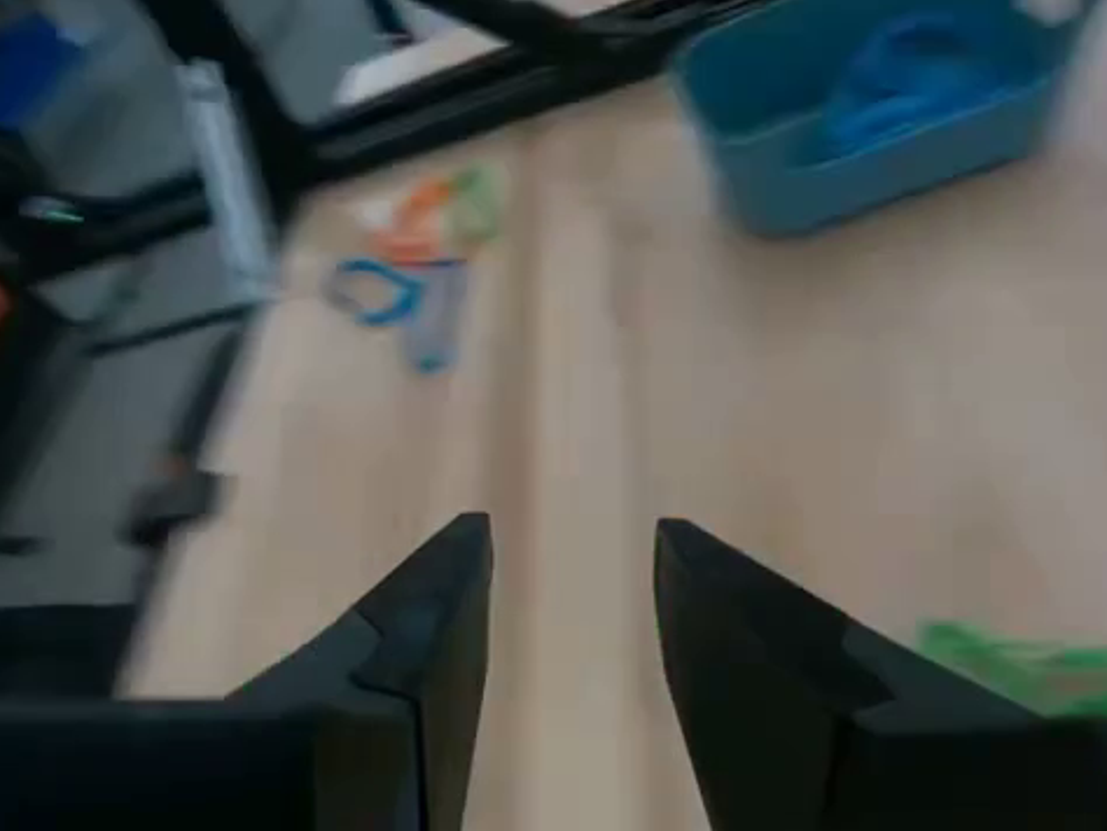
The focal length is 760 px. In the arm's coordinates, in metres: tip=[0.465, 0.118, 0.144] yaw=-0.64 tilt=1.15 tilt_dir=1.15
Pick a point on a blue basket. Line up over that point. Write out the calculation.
Blue basket: at (755, 71)
Spot straight below the gripper: (780, 803)
Gap right in the picture ≈ 0.070 m (as if seen from straight overhead; perspective puts the point's pixel left of the landing spot)
Gap up in the picture ≈ 0.310 m
Picture right, in the arm's axes = (cos(yaw), sin(yaw)) = (cos(-0.64), sin(-0.64)) = (0.802, -0.597)
Picture up, in the arm's axes = (-sin(yaw), cos(yaw)) = (0.597, 0.802)
Move = gap right · picture right + gap up · picture up = 0.070 · (0.802, -0.597) + 0.310 · (0.597, 0.802) = (0.241, 0.207) m
Target = tip + move = (0.465, 0.118) + (0.241, 0.207) = (0.706, 0.325) m
Distance to move = √(0.241² + 0.207²) = 0.318 m
Lined up to begin with (within 0.02 m)? 0.318 ≥ 0.02, so no
